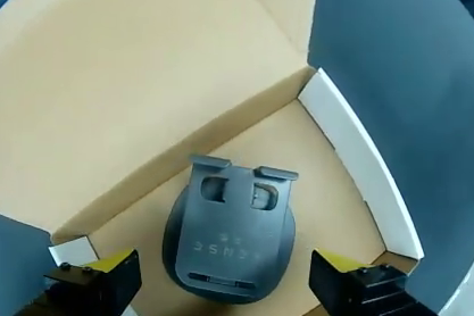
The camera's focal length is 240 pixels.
I'm curious how wide the stand is. (Unit: mm) Just the number. -> 88
Find the depth of the lid. (Unit: mm) Just the number. -> 120
How far away does the box sit from the point where this was shot, in mm? Just the number. -> 146
